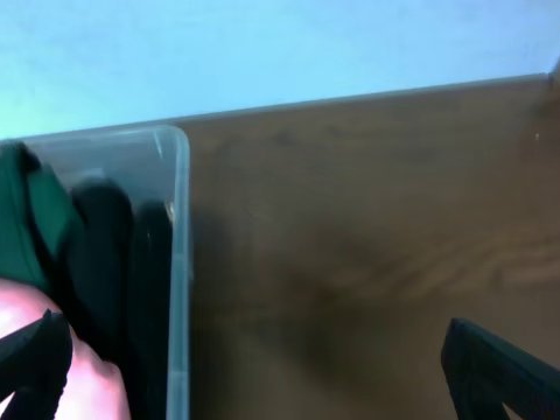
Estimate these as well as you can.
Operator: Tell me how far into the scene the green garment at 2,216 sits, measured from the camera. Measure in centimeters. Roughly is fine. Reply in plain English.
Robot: 25 centimeters, roughly.
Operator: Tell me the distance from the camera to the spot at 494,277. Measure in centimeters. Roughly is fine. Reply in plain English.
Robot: 41 centimeters from the camera.
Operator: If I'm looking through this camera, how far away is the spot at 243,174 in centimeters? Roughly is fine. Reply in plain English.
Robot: I'd say 51 centimeters.
